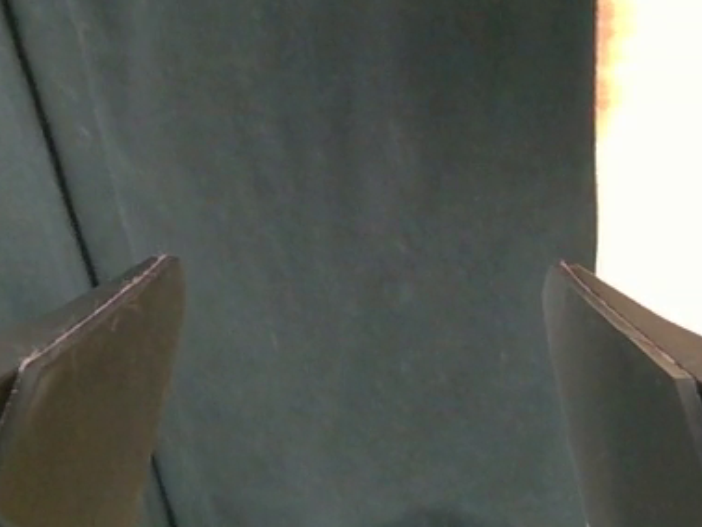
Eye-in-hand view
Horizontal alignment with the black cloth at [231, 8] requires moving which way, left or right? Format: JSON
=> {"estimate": "left"}
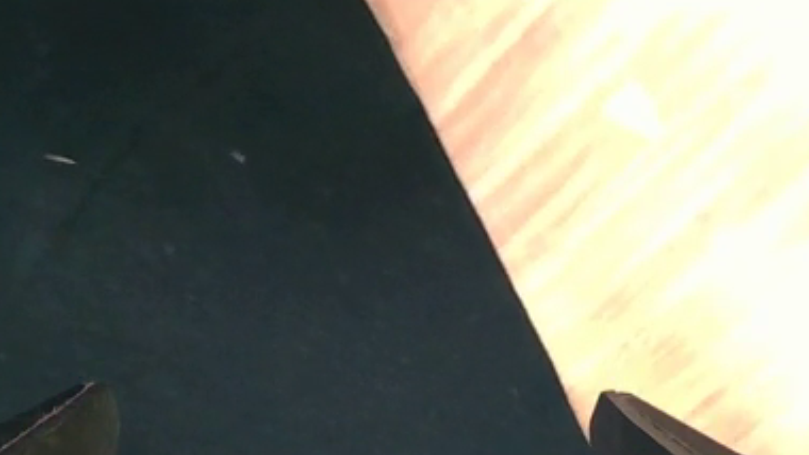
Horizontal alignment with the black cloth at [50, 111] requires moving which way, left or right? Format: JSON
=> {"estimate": "left"}
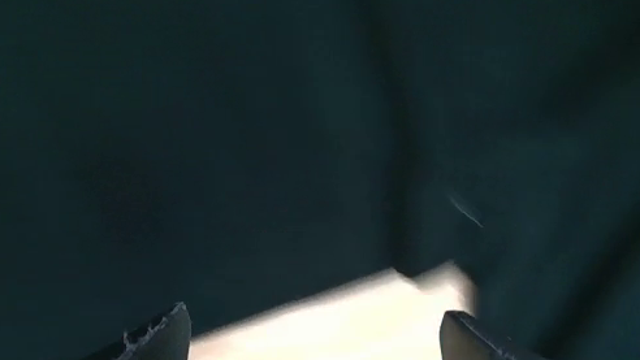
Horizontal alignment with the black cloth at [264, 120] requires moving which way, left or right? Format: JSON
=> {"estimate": "left"}
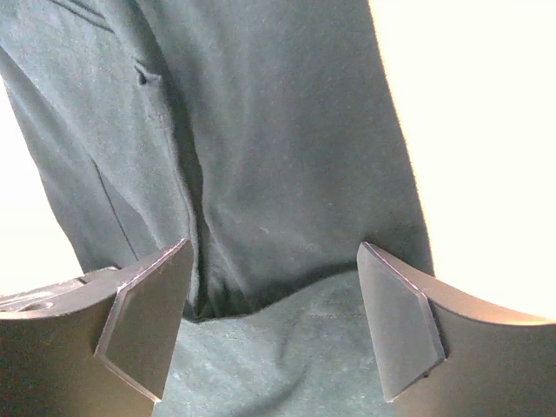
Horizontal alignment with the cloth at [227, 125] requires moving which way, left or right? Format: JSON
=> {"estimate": "left"}
